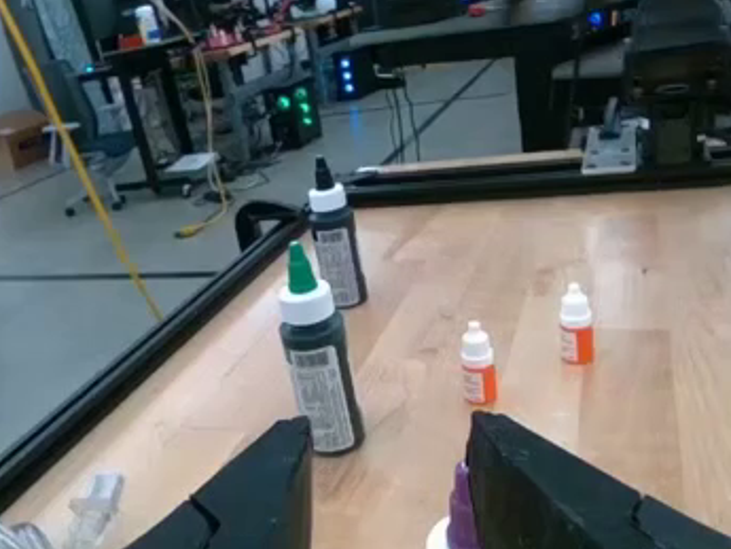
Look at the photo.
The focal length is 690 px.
what depth is the spot at x=571, y=191 at
Tell me briefly.

Roughly 71.5 cm from the viewpoint.

Is the spot at x=596, y=66 less than 200 cm away from where the picture was taken?

Yes.

Find the distance between the spot at x=729, y=276 and the camera. Tell me briefly.

That's 50.3 cm.

